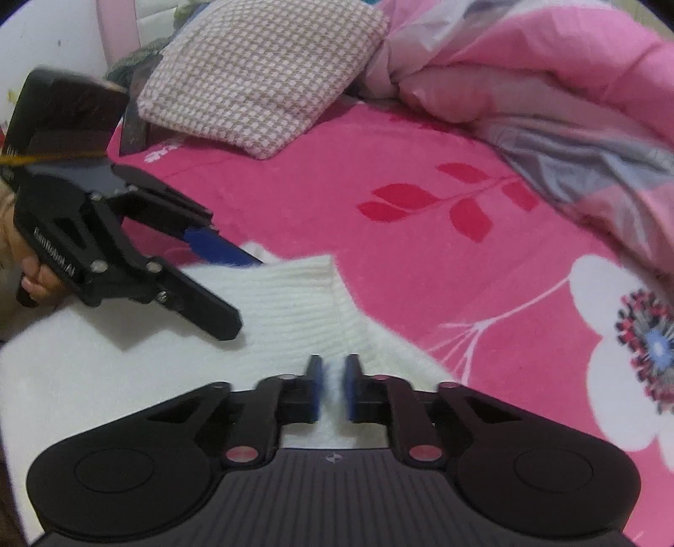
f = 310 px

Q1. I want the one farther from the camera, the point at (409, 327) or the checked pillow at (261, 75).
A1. checked pillow at (261, 75)

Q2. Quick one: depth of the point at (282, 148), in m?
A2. 0.340

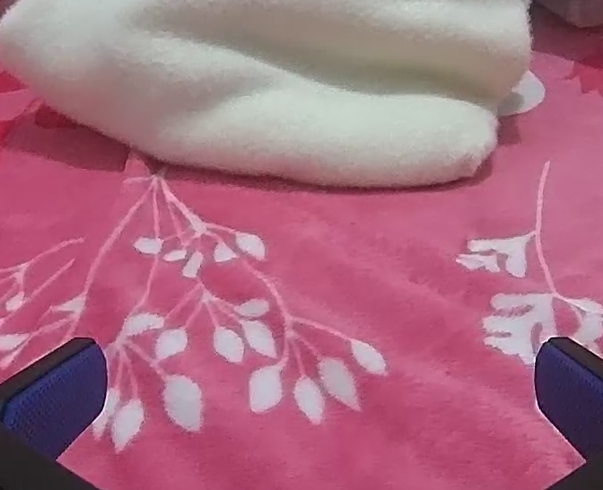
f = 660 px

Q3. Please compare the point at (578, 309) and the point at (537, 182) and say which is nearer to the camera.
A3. point at (578, 309)

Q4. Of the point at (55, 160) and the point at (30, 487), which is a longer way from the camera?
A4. point at (55, 160)

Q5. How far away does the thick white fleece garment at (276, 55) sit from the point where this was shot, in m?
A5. 0.363

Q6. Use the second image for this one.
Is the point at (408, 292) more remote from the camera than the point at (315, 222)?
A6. no

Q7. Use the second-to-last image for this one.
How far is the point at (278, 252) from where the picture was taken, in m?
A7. 0.232

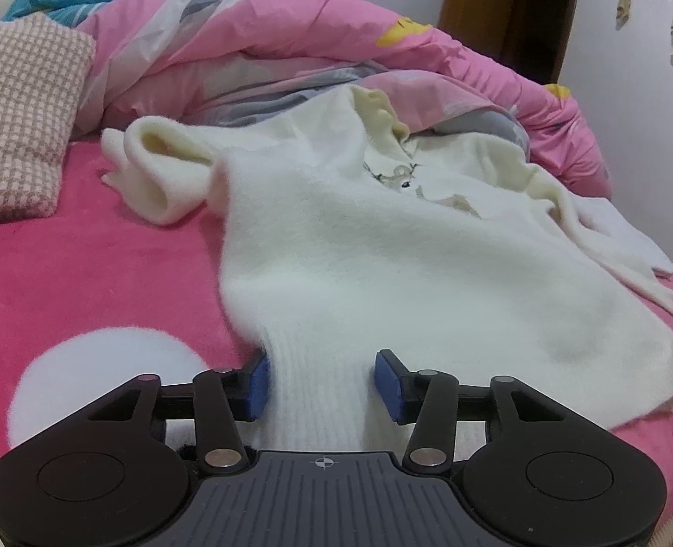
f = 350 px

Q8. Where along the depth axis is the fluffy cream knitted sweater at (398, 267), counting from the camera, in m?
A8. 0.202

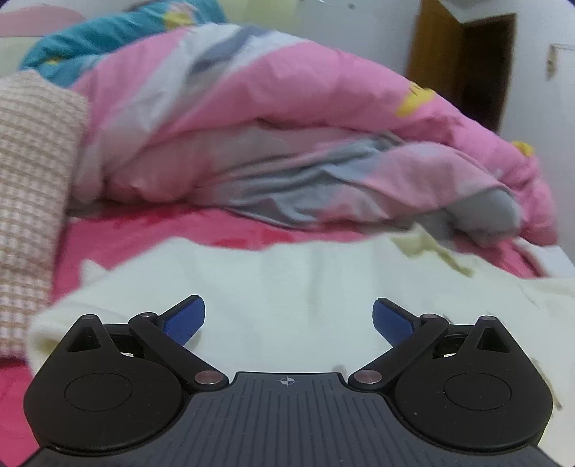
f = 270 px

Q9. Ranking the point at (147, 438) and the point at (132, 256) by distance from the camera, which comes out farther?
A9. point at (132, 256)

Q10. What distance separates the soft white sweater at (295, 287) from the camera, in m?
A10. 0.236

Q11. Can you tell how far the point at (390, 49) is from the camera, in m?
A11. 1.816

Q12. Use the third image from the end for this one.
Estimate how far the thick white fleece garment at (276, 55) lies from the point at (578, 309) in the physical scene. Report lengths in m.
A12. 0.209

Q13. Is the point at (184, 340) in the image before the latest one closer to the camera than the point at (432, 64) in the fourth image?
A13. yes

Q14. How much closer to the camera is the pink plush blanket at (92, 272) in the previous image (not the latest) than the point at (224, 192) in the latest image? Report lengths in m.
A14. 0.176

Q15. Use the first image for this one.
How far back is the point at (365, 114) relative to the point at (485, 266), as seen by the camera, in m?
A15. 0.154

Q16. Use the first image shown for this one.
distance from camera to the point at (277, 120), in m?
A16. 0.334

